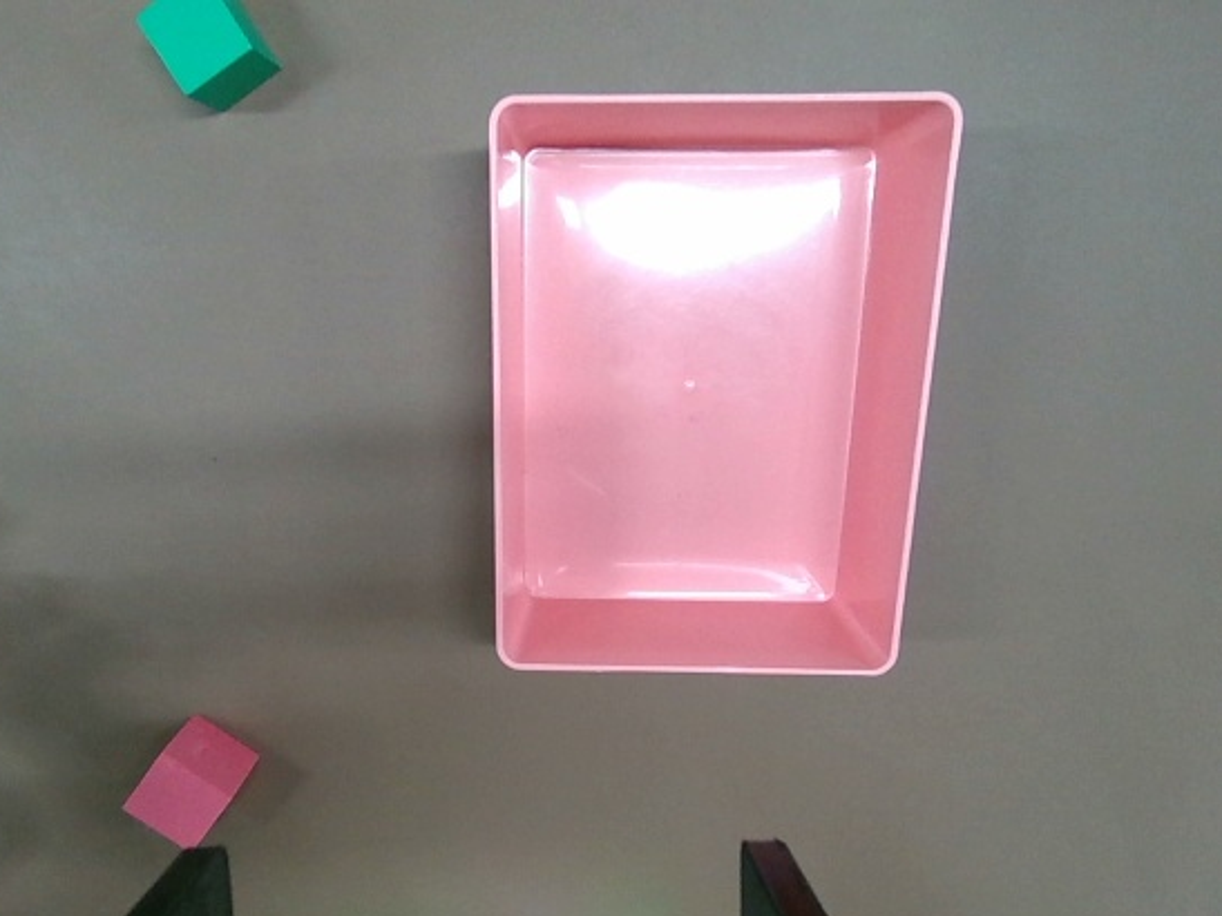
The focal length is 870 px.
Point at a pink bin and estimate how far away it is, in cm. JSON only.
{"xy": [919, 380], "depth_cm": 48.0}
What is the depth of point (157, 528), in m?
0.62
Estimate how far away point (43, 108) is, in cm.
54.3
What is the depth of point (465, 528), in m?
0.61
